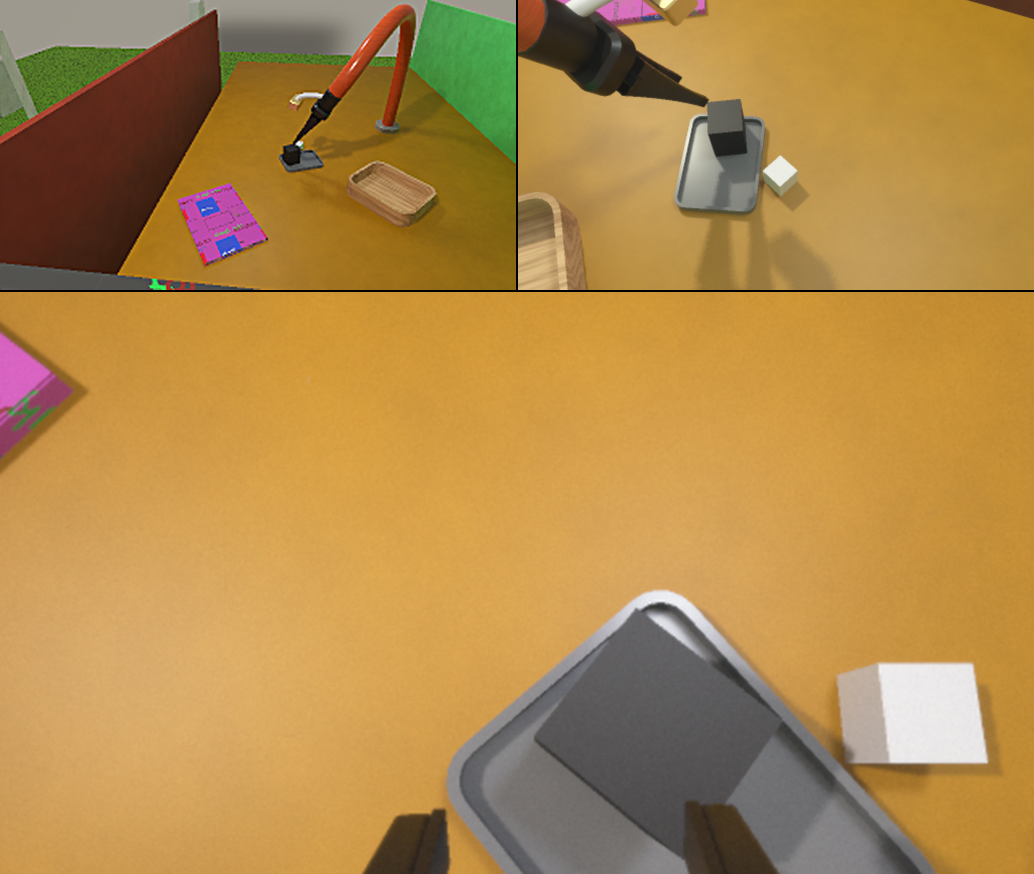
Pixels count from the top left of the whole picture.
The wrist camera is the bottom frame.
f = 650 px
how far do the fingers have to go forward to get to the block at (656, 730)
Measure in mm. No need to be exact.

The block at (656, 730): 48 mm.

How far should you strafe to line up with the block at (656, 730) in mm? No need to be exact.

Estimate: 22 mm right.

